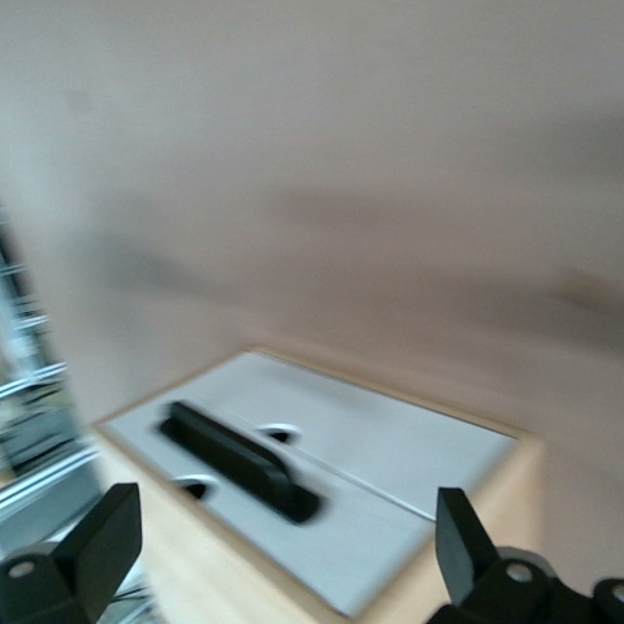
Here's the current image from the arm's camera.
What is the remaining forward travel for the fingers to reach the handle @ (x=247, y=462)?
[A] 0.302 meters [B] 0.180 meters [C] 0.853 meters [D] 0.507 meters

[B] 0.180 meters

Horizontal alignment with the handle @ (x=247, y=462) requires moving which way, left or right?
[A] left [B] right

[A] left

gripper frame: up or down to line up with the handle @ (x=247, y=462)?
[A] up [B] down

[B] down

